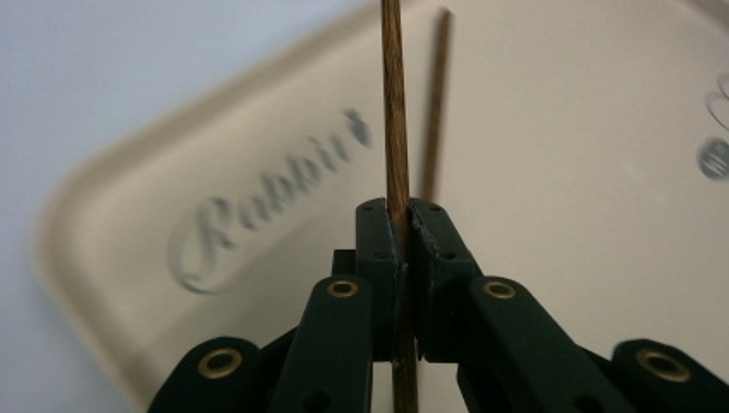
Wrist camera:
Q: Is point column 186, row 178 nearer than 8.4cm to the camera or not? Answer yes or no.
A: no
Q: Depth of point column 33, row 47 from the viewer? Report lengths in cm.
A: It's 17.0cm away.
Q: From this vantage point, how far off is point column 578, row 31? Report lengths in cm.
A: Roughly 22.7cm from the viewpoint.
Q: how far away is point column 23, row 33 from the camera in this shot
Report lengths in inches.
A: It's about 6.8in away.
